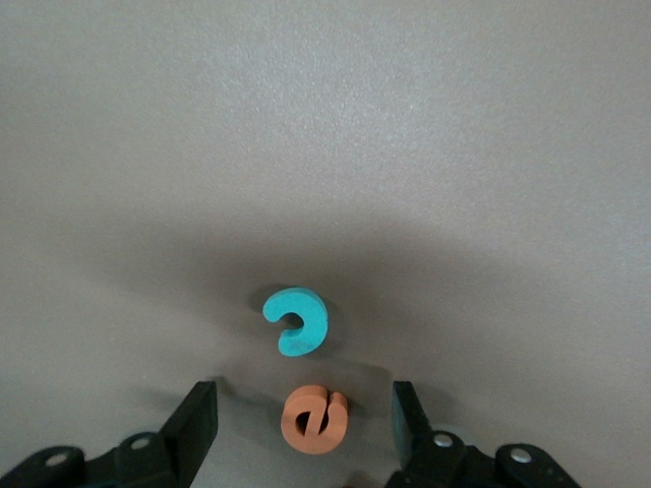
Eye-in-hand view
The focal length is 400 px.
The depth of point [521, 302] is 14.9 centimeters.
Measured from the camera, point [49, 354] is 15.5 centimeters away.
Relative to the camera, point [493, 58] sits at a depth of 13.5 centimeters.
